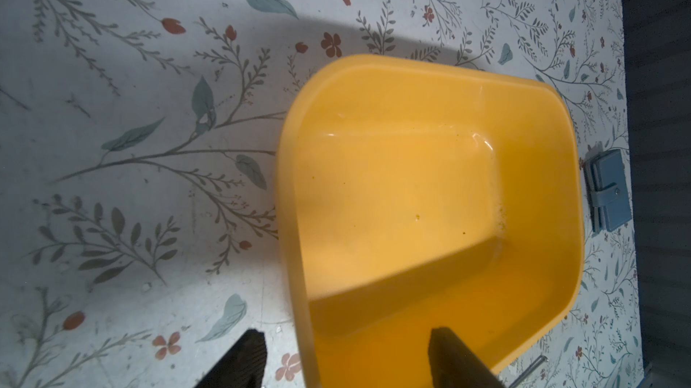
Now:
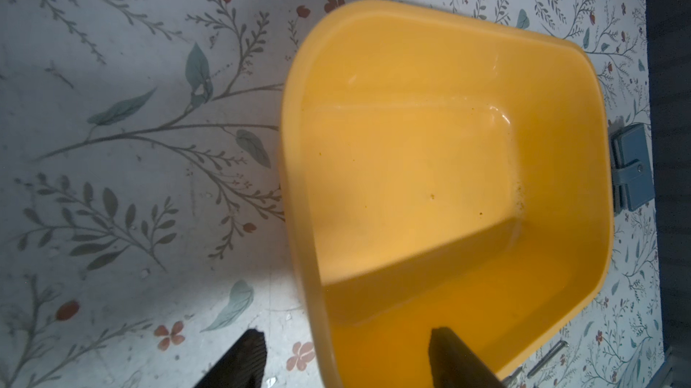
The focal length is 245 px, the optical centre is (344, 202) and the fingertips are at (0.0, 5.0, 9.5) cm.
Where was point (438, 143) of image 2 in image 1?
[424, 167]
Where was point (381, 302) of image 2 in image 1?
[366, 316]
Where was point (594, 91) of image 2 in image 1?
[566, 127]
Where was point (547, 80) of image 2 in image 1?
[523, 113]
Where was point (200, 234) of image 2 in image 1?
[199, 250]
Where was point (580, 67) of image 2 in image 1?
[553, 106]
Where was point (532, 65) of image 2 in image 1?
[509, 100]
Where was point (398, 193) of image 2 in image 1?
[385, 213]
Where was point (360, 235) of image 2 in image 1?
[348, 253]
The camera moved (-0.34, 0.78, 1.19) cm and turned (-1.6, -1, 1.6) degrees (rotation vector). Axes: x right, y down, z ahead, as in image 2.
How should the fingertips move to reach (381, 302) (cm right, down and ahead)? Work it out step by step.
In image 1: (366, 316)
Lens distortion: small
Corrected for the turn = (366, 316) rotated by (1.6, 1, -1.6) degrees = (373, 307)
Shift in x = 373 − 381 = -8 px, too small to triangulate
Depth ≈ 16.0 cm
Right of the camera ≈ 2.4 cm
Down from the camera ≈ 6.1 cm
Offset = (right, down, depth) − fingertips = (2.4, 6.1, 16.0) − (0.0, 5.0, 9.5) = (2.4, 1.1, 6.5) cm
Between the fingers? no
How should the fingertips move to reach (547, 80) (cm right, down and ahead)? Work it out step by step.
In image 1: (523, 113)
Lens distortion: small, but non-square pixels can throw off triangulation
Depth ≈ 18.0 cm
Right of the camera ≈ 15.0 cm
Down from the camera ≈ -8.5 cm
Offset = (right, down, depth) − fingertips = (15.0, -8.5, 18.0) − (0.0, 5.0, 9.5) = (15.0, -13.5, 8.5) cm
Between the fingers? no
